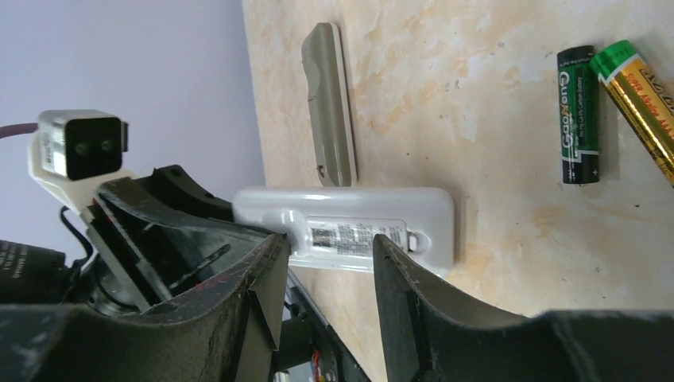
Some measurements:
The distance from the camera to the green-black battery @ column 579, row 115 is eleven centimetres.
The sideways correction needed to align the end effector with the green-black battery @ column 579, row 115 is eight centimetres to the right.
Measured left/right from the fingertips, the gold-orange battery @ column 645, row 99 sits nine centimetres to the right.
